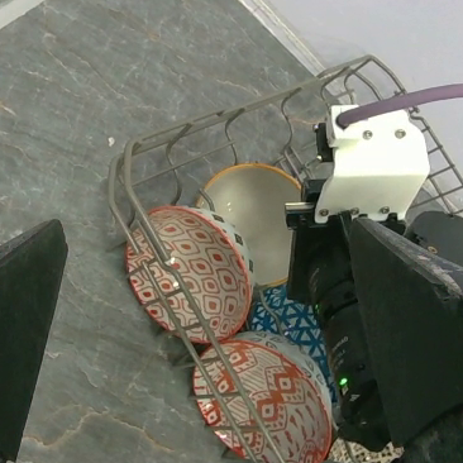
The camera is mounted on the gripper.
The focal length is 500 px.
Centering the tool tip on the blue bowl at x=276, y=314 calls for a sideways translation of 5.9 cm right.
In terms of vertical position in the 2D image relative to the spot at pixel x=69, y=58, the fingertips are further down.
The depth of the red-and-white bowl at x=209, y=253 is 38.0 cm.
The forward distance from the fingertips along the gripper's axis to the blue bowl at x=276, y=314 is 9.7 cm.
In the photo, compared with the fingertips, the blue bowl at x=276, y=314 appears lower.
